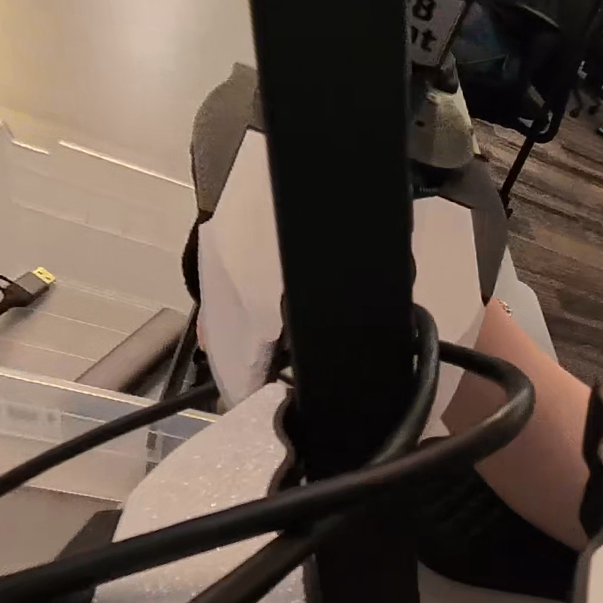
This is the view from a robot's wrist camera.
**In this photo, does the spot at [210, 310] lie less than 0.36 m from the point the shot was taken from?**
Yes

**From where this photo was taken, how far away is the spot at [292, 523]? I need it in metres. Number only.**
0.08

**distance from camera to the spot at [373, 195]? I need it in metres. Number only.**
0.10

